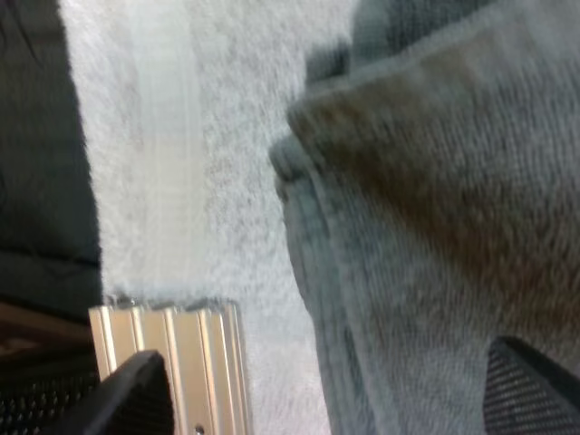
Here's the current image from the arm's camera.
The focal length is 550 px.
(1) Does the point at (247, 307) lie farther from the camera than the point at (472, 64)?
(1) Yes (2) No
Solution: (1) Yes
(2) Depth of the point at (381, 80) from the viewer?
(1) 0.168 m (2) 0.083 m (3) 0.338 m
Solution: (1) 0.168 m
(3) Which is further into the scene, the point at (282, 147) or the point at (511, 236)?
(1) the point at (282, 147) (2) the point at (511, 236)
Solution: (1) the point at (282, 147)
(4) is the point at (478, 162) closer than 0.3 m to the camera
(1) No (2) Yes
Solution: (2) Yes
